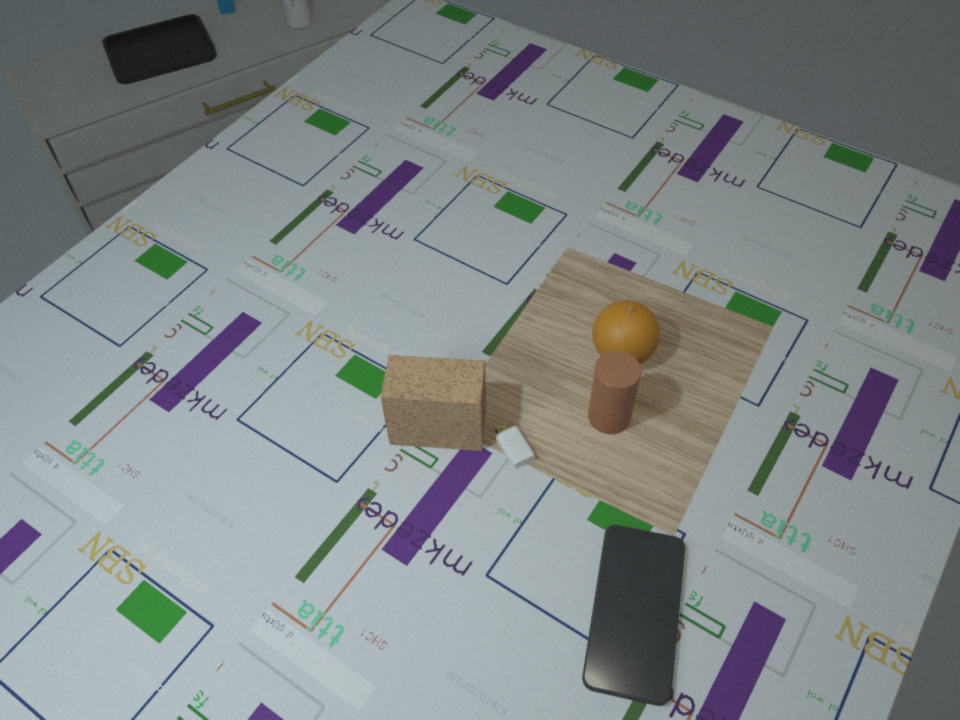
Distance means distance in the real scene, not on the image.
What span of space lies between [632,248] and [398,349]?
12.33 inches

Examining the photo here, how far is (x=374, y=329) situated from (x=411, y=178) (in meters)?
0.25

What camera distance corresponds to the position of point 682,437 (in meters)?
0.90

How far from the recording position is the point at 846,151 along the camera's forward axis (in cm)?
115.7

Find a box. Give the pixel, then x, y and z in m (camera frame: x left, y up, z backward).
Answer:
[434,402], at (0.043, -0.040, -0.826)

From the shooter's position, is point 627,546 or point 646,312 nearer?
point 627,546

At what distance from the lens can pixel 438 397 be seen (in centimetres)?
82.5

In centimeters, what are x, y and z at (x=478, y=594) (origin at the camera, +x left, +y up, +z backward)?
(0.1, -21.4, -80.0)

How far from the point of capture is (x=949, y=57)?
2561 millimetres

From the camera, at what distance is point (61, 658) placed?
2.531 ft

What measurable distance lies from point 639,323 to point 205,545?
0.48 m

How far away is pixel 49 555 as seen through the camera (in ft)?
2.72

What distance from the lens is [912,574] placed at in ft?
2.64

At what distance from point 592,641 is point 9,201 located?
209.1 centimetres

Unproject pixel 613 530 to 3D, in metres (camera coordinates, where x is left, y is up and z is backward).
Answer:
(-0.126, -0.161, -0.827)

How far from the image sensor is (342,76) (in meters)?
1.27

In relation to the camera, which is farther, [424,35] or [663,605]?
[424,35]

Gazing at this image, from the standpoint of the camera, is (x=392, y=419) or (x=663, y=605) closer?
(x=663, y=605)

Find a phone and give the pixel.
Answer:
(635, 616)
